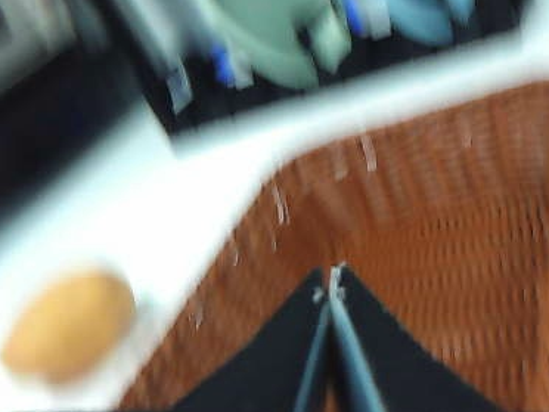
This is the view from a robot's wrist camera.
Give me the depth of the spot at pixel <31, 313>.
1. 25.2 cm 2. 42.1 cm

2.

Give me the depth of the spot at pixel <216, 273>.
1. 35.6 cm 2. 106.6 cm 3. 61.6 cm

1.

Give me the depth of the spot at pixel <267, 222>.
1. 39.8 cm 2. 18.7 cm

1.

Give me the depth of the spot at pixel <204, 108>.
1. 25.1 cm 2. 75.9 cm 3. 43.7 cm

2.

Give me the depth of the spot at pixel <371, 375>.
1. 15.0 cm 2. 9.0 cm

2.

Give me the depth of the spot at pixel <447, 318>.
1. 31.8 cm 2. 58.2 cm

1.

